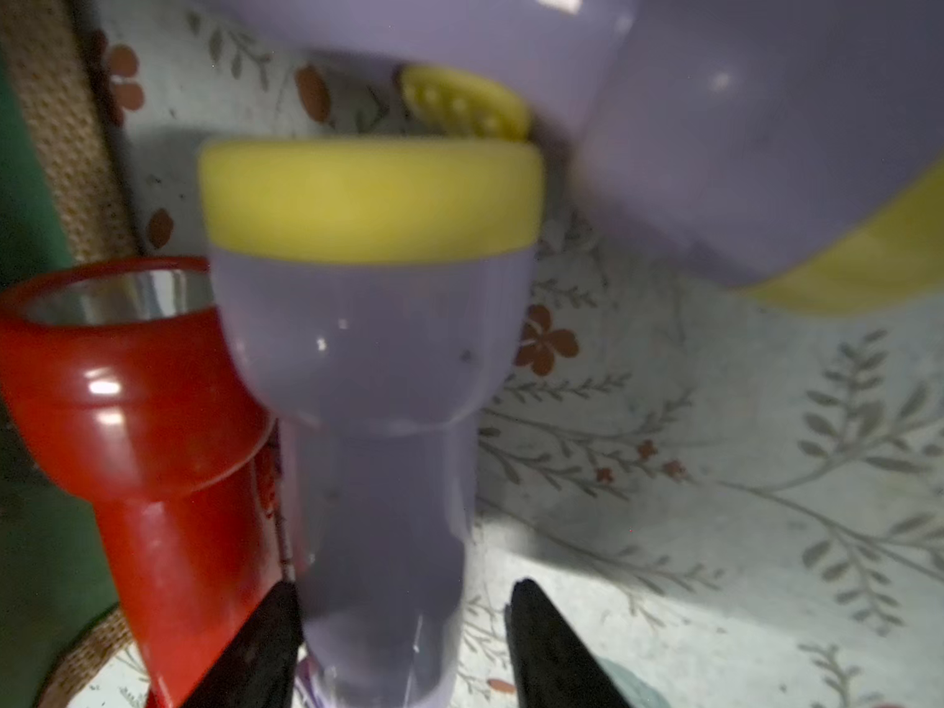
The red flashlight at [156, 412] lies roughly 0.07 m from the fingertips.
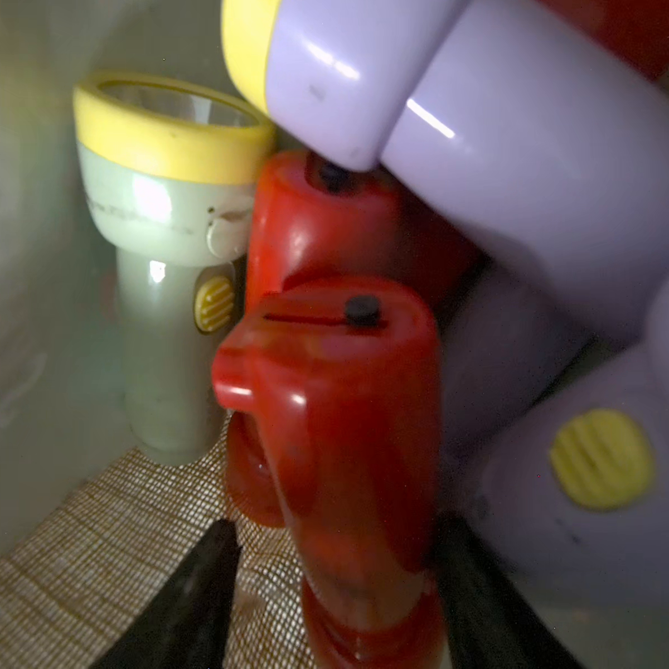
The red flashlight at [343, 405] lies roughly 0.05 m from the fingertips.
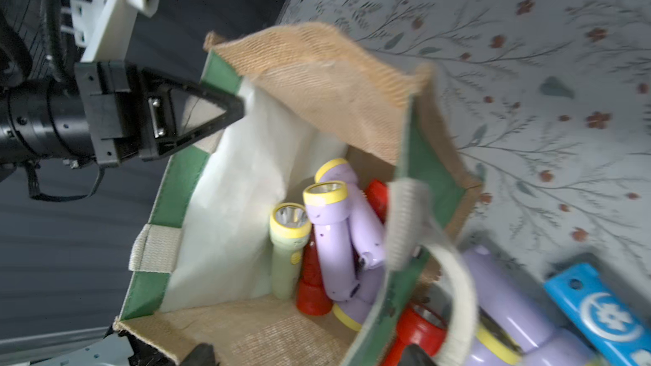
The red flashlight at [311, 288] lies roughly 0.25 m from the fingertips.
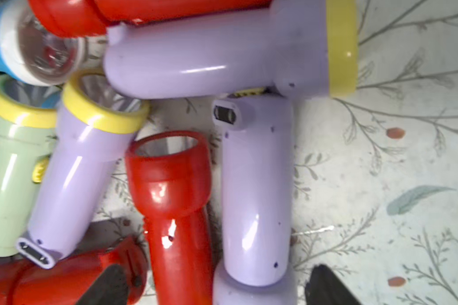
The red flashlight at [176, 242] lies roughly 0.07 m from the fingertips.
